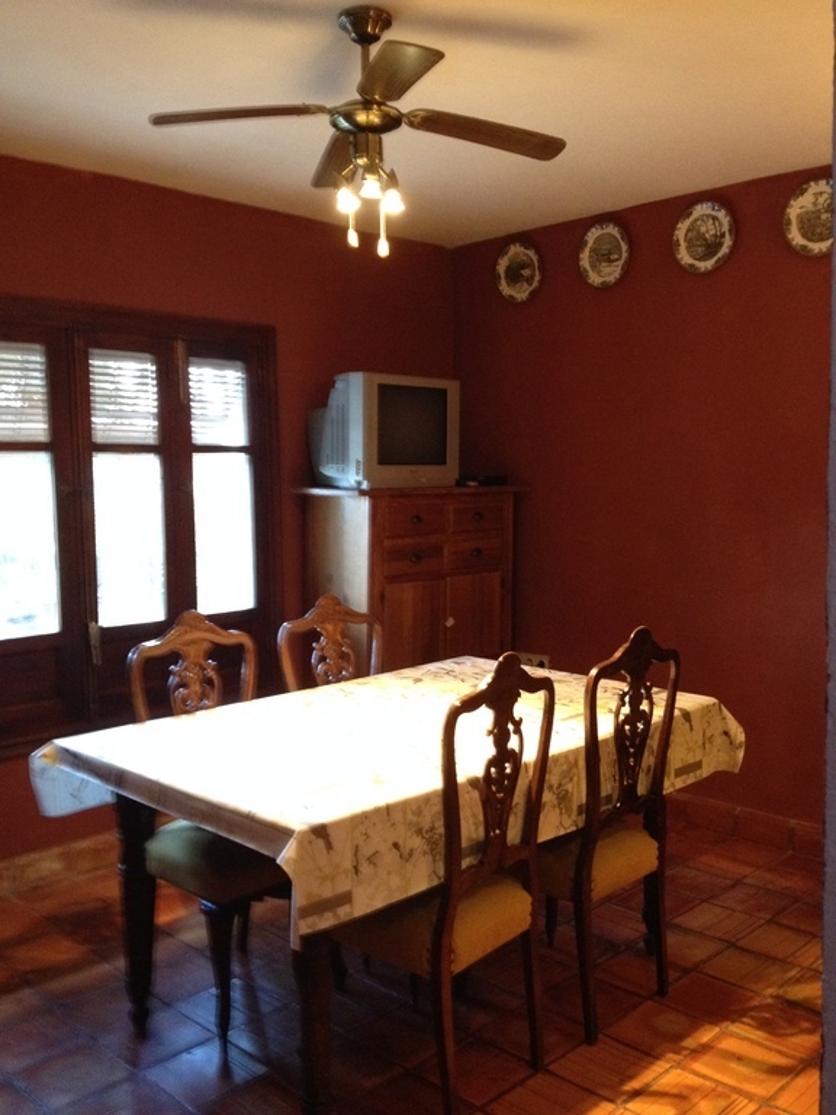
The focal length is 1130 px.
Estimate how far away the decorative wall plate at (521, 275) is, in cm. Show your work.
Edge pixels: (517, 241), (517, 303)
Physical size ≈ 28.2 cm
Size in pixels = 303 - 241 = 62 px
Depth = focal length * physical size / size in pixels = 1130 * 28.2 / 62 = 514.0 cm
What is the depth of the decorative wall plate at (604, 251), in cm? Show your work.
Edge pixels: (604, 221), (604, 289)
Physical size ≈ 28.5 cm
Size in pixels = 289 - 221 = 68 px
Depth = focal length * physical size / size in pixels = 1130 * 28.5 / 68 = 473.6 cm
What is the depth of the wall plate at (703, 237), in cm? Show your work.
Edge pixels: (704, 200), (703, 274)
Physical size ≈ 28.8 cm
Size in pixels = sqrt((704 - 703)^2 + (274 - 200)^2) = 74 px
Depth = focal length * physical size / size in pixels = 1130 * 28.8 / 74 = 439.8 cm
